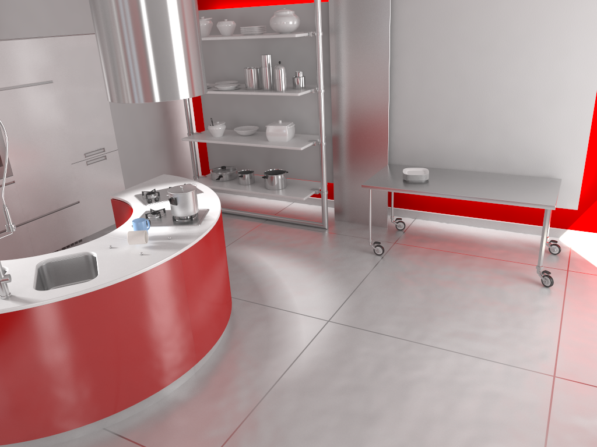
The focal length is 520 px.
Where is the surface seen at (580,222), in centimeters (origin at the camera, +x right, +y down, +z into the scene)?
(262, -1, 480)

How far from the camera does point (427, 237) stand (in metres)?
5.10

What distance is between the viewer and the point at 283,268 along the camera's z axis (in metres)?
4.64

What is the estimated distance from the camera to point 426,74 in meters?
4.70

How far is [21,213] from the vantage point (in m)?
4.66

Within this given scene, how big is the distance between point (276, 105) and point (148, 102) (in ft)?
8.47

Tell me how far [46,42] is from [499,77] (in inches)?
158

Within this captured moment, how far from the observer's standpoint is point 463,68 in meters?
4.53

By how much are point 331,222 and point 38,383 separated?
350 centimetres

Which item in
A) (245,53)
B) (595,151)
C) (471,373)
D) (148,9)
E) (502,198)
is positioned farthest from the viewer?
(245,53)

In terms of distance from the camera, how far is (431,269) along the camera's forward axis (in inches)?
176

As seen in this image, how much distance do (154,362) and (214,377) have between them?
0.46 metres

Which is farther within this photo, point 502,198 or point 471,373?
point 502,198

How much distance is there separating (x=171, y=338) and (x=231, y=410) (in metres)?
0.54

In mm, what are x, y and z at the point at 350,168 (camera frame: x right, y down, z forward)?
(532, -568, 5327)

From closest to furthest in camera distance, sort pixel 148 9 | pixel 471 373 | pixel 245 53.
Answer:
1. pixel 148 9
2. pixel 471 373
3. pixel 245 53

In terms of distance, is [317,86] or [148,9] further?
[317,86]

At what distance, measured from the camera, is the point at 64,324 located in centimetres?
257

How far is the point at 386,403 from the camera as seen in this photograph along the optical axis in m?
2.97

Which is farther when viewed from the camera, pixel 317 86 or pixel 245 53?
pixel 245 53

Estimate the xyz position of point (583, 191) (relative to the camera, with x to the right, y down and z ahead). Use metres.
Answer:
(2.59, -0.29, 4.70)

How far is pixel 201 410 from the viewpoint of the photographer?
300 centimetres

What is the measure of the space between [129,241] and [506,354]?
246 cm
